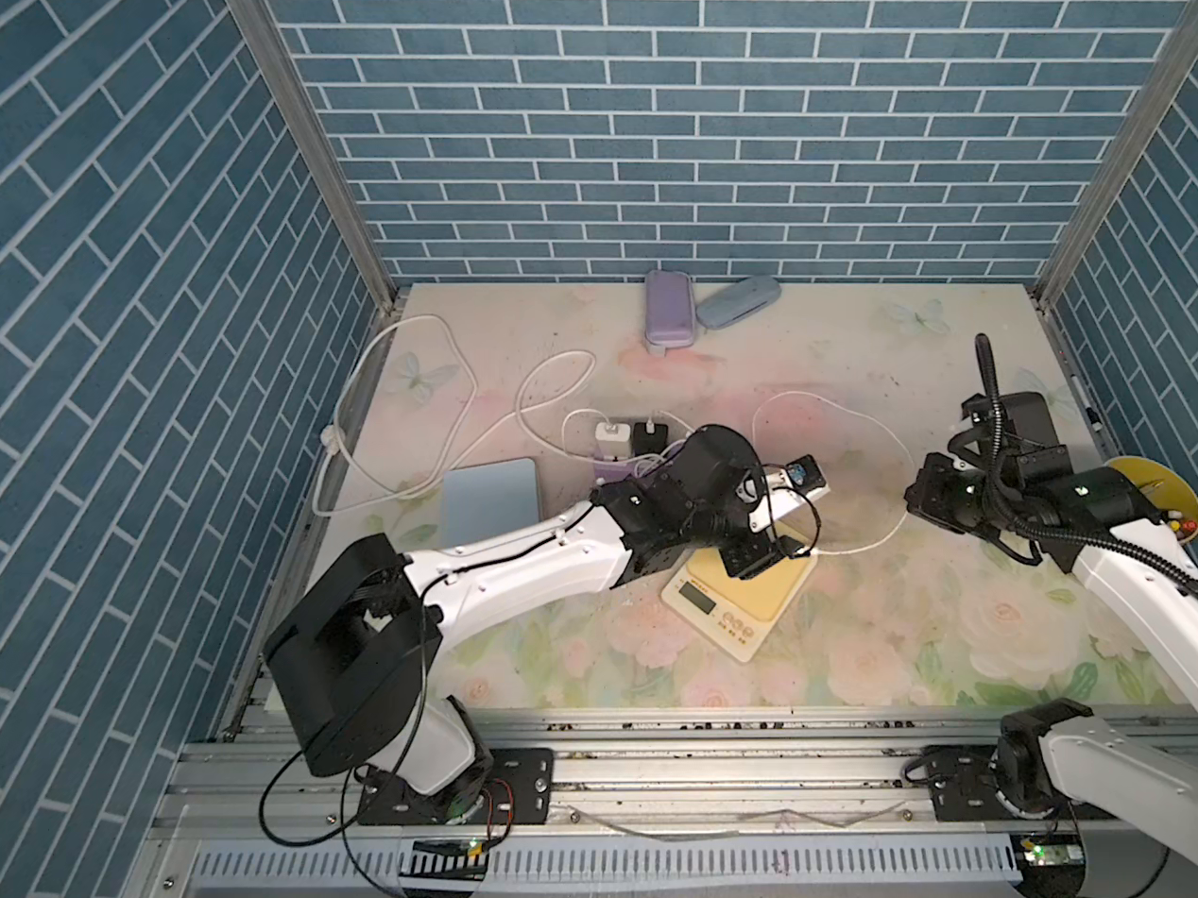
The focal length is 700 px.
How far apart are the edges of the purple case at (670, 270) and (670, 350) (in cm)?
16.7
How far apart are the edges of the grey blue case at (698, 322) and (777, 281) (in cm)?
16.4
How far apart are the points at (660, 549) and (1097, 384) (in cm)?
89.1
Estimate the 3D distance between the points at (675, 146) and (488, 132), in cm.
27.5
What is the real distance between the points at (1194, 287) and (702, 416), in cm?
69.5
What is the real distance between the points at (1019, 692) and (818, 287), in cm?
68.6
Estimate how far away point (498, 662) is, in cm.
84.0
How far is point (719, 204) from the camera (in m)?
1.128
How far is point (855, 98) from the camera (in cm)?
98.7
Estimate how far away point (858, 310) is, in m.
1.217
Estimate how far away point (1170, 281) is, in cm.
96.6
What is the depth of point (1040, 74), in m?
0.964
